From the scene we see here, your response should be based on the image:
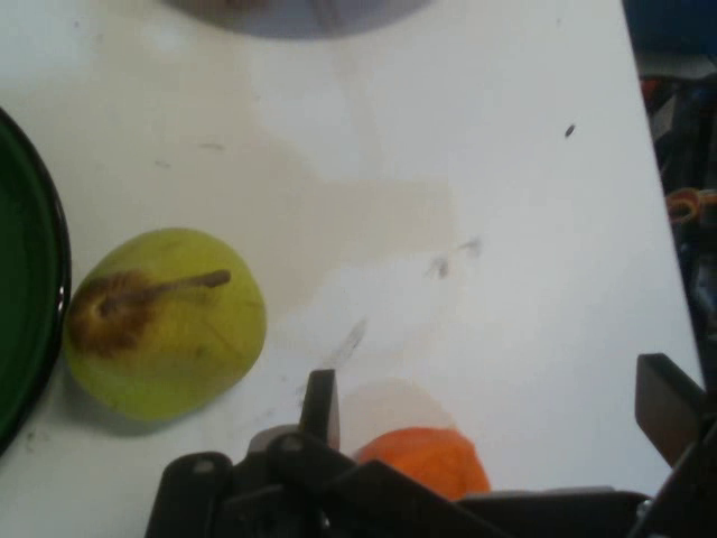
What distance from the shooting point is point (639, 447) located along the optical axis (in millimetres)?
326

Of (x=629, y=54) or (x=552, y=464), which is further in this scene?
(x=629, y=54)

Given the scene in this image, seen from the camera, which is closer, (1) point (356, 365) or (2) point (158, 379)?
(2) point (158, 379)

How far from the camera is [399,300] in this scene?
1.086ft

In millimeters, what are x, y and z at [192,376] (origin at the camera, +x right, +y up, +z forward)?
(-63, -41, 255)

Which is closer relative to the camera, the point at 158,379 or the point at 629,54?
the point at 158,379

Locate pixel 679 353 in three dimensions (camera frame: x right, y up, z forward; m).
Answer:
(0.159, -0.042, 0.340)

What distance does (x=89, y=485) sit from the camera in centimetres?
29.5

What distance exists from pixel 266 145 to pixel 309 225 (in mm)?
48

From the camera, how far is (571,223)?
351 millimetres

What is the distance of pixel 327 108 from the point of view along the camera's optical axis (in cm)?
35.2

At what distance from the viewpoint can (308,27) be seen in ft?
1.19

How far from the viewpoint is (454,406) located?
1.055ft

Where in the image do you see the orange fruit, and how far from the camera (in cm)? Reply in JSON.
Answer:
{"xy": [431, 460], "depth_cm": 26.6}

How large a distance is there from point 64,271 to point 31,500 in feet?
0.32

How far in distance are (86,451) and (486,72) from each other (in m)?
0.27

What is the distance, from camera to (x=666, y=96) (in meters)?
0.68

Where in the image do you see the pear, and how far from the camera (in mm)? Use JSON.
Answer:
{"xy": [169, 325], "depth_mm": 236}

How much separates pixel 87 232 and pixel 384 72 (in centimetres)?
17.0
